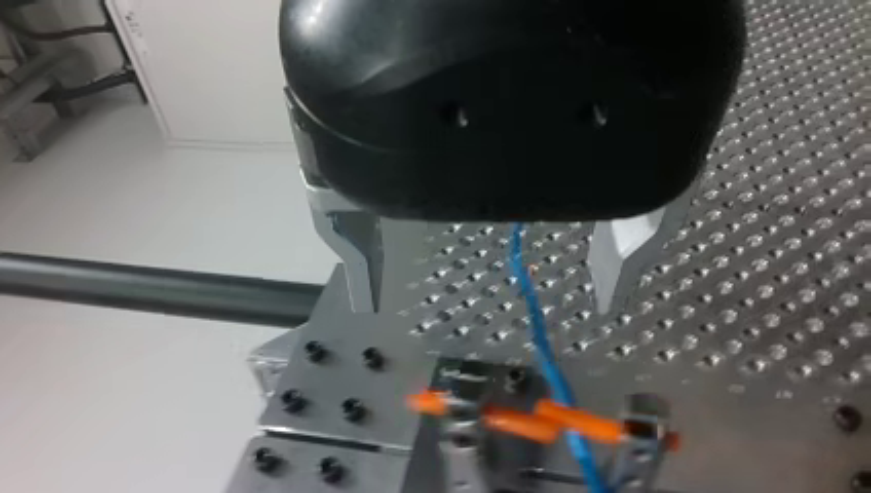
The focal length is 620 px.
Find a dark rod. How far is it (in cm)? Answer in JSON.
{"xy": [229, 298], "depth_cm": 39.5}
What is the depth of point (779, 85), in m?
0.476
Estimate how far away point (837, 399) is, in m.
0.276
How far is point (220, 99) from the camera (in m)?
1.630
